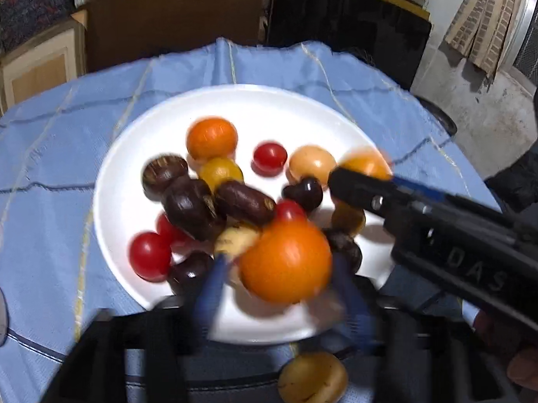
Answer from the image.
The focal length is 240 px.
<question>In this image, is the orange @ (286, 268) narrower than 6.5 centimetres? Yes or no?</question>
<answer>Yes.</answer>
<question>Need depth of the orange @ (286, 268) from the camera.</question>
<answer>9 centimetres.</answer>
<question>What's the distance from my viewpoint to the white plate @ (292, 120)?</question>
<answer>26 centimetres.</answer>
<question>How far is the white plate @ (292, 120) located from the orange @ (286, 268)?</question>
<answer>20 centimetres.</answer>
